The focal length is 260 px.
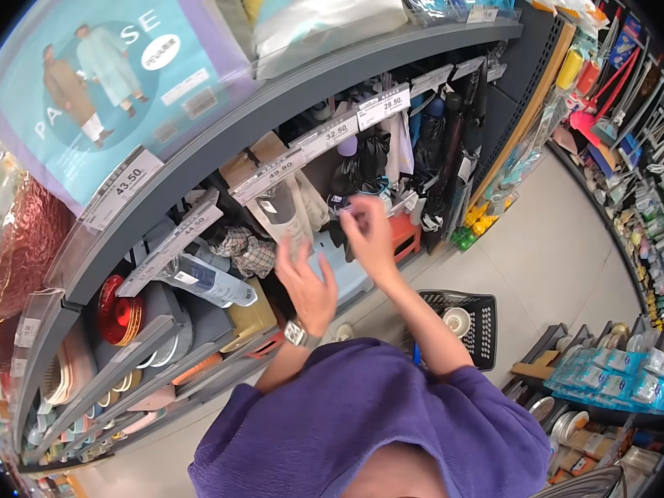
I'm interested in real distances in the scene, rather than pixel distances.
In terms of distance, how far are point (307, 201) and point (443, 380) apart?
42.6cm

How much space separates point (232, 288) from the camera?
0.519 m

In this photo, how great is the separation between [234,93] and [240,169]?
0.583 feet

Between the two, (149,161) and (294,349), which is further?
(294,349)

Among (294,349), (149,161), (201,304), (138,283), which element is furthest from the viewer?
(201,304)

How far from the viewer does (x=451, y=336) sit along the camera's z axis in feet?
1.290

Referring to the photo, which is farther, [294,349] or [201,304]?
[201,304]

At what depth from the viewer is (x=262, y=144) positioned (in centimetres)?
36.9

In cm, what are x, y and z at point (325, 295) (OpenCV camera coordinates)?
(-1.0, 7.9, 42.5)

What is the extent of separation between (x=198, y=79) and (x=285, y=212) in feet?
1.016

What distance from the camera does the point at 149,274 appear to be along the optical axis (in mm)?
286

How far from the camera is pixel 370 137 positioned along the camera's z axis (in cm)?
47.8

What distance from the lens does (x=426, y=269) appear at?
64.69 inches

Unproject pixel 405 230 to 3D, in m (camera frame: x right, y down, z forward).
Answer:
(0.328, -0.084, 1.112)

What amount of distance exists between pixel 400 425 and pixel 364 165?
0.474 metres

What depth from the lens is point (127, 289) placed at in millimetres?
268

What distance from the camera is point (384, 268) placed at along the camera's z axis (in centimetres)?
43.6

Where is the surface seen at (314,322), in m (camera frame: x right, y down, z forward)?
(-0.030, 0.128, 0.432)

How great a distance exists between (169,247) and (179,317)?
226 mm

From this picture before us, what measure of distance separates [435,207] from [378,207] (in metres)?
0.517

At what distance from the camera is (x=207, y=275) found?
1.454 ft

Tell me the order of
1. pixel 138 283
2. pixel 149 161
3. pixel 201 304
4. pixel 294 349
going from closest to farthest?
pixel 149 161
pixel 138 283
pixel 294 349
pixel 201 304

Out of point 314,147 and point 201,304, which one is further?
point 201,304
